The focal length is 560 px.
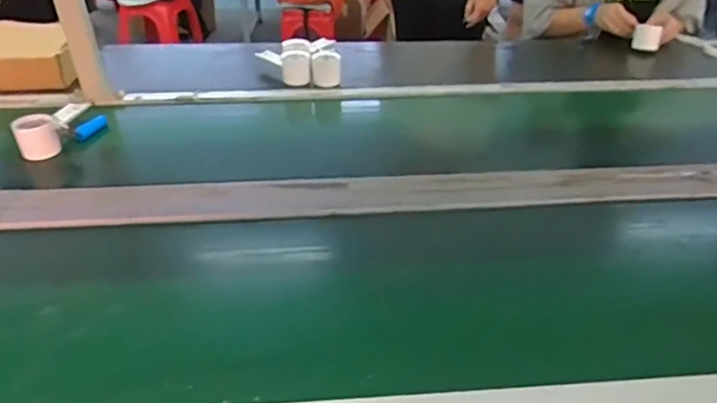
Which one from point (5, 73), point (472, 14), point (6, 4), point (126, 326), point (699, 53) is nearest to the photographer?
point (126, 326)

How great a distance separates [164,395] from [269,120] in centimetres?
74.2

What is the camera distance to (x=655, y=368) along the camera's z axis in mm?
1180

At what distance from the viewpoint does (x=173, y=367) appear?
0.552m

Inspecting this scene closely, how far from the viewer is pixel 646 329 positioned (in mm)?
1094

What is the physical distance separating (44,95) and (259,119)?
17.56 inches

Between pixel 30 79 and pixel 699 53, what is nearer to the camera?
pixel 30 79

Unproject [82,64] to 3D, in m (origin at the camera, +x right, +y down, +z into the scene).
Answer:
(-0.532, -0.264, 1.076)

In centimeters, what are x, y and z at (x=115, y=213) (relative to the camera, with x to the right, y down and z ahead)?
(-35.2, 1.7, 80.8)

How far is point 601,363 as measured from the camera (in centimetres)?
119.9

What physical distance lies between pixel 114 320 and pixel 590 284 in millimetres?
822

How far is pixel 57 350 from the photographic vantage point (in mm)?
565

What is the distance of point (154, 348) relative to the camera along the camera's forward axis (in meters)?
0.566

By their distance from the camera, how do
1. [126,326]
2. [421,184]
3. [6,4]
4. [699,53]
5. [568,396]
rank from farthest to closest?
[6,4], [699,53], [421,184], [126,326], [568,396]

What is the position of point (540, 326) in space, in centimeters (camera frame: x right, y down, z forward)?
(38.7, 26.7, 118.5)

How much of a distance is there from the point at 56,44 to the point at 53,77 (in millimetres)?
67

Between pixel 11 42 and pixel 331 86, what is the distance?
2.152 feet

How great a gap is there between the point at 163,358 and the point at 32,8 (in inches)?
57.65

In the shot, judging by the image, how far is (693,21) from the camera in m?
1.734

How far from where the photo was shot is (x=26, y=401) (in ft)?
1.722

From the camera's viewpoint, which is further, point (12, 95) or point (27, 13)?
point (27, 13)

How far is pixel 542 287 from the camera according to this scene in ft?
3.565

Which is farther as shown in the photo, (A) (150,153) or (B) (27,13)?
(B) (27,13)
